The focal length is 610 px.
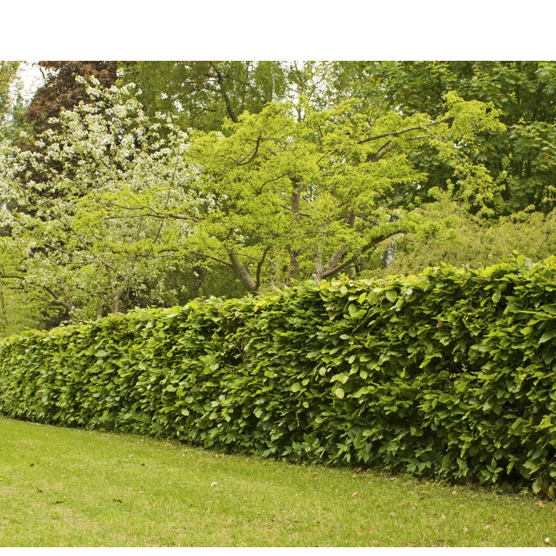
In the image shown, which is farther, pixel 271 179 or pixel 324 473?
pixel 271 179

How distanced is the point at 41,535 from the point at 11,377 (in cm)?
971

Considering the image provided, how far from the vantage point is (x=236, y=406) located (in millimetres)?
7608

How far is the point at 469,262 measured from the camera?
12111mm

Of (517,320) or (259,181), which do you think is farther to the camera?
(259,181)

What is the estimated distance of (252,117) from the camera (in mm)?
11955

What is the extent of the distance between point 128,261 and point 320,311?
10281mm

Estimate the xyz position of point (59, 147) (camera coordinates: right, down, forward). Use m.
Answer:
(-6.49, -3.86, 18.39)

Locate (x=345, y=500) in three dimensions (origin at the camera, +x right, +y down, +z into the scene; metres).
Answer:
(0.56, 1.84, 5.01)

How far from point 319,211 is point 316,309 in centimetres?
632

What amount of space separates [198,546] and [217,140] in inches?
405

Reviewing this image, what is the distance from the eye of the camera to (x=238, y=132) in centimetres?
1229

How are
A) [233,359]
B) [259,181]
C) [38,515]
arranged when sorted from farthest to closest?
[259,181], [233,359], [38,515]

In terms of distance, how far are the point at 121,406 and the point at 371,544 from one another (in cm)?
667

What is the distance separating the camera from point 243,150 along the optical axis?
12505 mm

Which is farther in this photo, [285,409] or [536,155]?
[536,155]

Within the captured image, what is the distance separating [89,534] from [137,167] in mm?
14867

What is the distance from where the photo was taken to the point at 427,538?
13.2 ft

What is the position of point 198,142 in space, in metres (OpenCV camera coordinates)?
(-1.64, -2.80, 12.80)

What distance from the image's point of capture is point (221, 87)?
71.7 ft

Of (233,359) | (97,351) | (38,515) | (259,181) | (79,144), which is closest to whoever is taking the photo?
(38,515)

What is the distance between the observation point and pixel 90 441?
8.61 metres

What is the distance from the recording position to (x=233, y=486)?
219 inches
